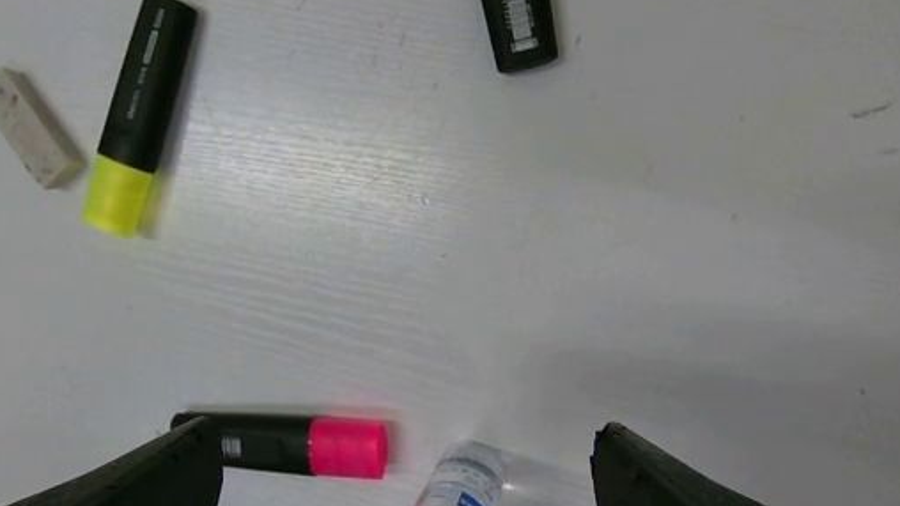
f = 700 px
[INFO] gripper advance to level with the yellow-capped highlighter at 135,131: 18 cm.
[INFO] fingertip-to-pink cap at 348,448 lateral offset: Left 3 cm.
[INFO] the pink cap at 348,448 ahead of fingertips along the tool axis: 8 cm.
